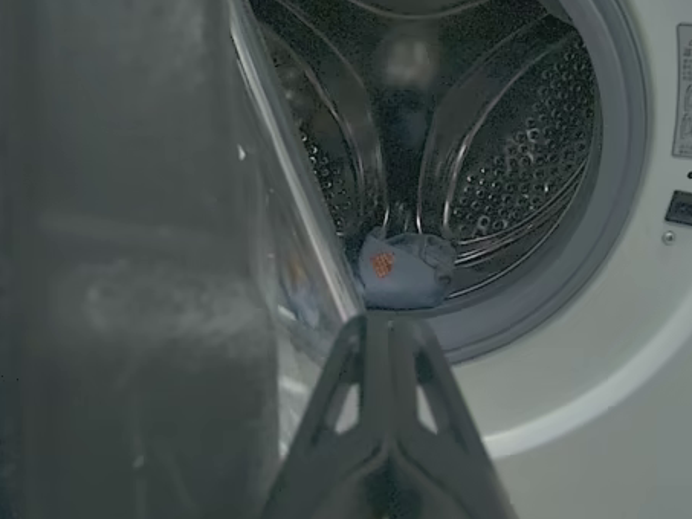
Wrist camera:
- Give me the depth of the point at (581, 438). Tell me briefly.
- From the lens, the point at (581, 438) is about 21.4 inches away.
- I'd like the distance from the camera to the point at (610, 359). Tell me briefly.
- Measured from the camera, the point at (610, 359) is 21.0 inches away.
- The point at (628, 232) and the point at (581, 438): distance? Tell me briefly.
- Straight-line distance, the point at (628, 232) to the point at (581, 438): 6.3 inches.
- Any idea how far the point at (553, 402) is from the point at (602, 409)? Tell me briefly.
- The straight-line distance between the point at (553, 402) and the point at (602, 409) is 1.5 inches.
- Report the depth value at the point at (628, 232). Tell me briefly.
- The range from the camera to the point at (628, 232) is 19.4 inches.
